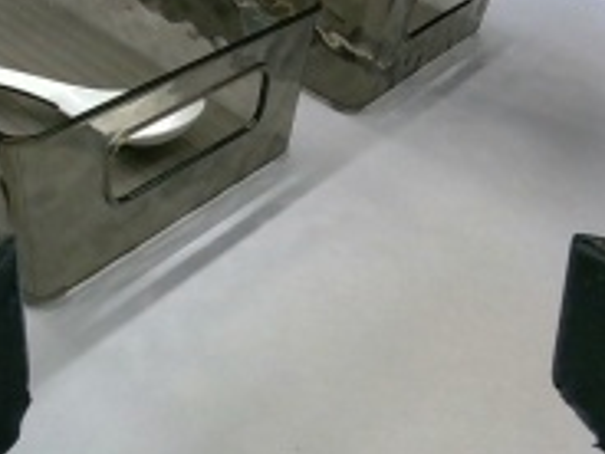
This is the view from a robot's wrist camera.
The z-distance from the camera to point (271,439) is 228 millimeters.
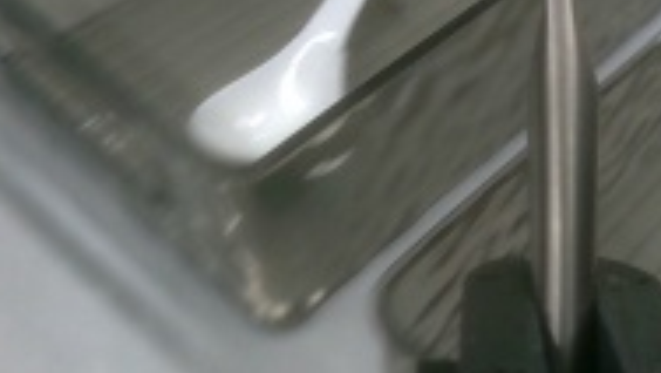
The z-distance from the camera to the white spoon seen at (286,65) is 272 millimeters.
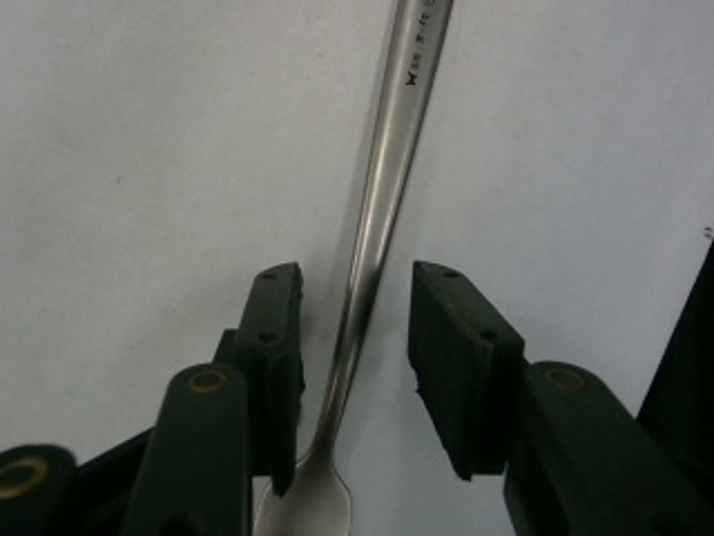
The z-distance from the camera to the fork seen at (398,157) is 119 millimeters.
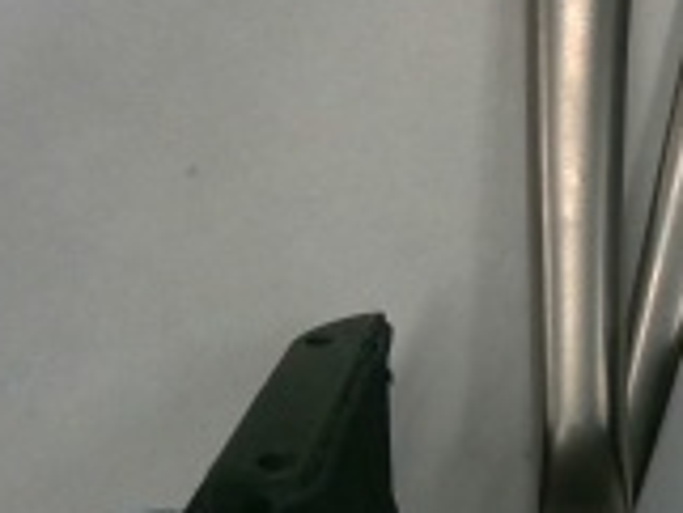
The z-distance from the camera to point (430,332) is 117 millimeters.
